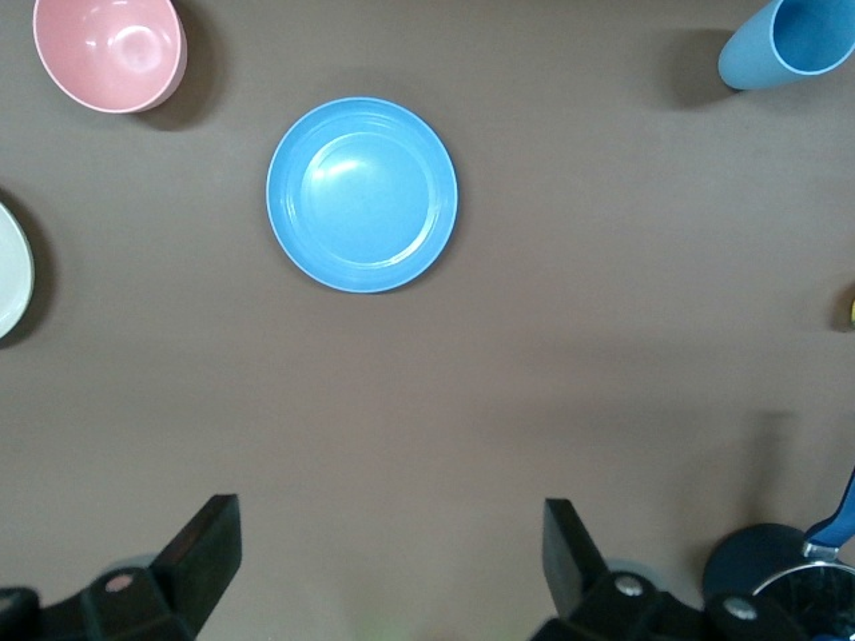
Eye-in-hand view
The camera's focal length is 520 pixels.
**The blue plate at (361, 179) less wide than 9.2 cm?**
no

